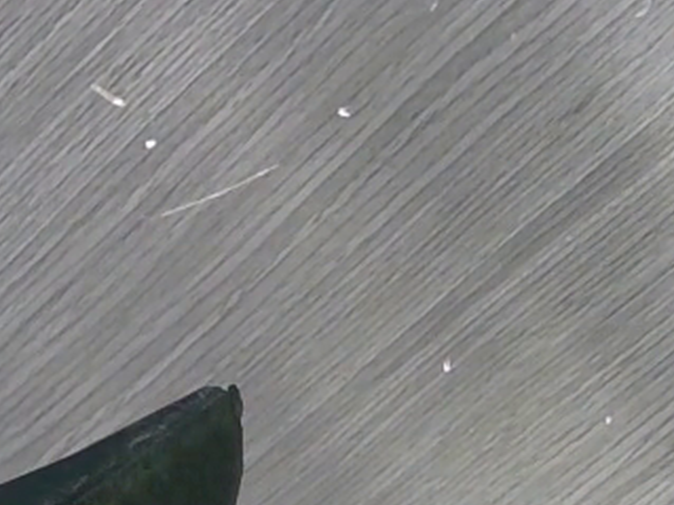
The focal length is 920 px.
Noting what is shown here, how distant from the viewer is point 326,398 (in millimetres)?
256

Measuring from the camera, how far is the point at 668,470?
0.745 ft

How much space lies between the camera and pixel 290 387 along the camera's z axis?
0.260 metres

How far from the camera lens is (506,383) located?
240mm

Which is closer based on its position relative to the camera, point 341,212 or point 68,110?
point 341,212

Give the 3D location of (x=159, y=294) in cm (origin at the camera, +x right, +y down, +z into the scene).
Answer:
(-4.8, 1.2, 27.0)

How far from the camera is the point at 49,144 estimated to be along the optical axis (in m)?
0.277

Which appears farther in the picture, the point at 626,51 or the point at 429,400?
the point at 429,400

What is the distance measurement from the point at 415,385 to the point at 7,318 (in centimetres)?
12.2

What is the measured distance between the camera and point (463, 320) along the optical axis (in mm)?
242

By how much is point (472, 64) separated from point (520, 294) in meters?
0.061

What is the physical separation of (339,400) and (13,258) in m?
0.103

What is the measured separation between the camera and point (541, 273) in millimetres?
234

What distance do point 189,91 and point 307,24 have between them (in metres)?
0.038

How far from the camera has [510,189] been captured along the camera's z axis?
0.235 m

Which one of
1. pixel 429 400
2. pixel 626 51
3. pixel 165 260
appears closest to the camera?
pixel 626 51

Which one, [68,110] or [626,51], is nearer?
[626,51]

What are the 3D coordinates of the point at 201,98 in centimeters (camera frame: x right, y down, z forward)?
(-3.5, -4.1, 26.1)

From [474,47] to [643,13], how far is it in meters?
0.044

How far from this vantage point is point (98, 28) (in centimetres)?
26.9

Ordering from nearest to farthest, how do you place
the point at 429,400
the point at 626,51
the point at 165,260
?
the point at 626,51 < the point at 429,400 < the point at 165,260

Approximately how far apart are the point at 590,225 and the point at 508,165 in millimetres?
26

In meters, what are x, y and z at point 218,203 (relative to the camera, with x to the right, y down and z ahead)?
(-0.031, -0.013, 0.262)
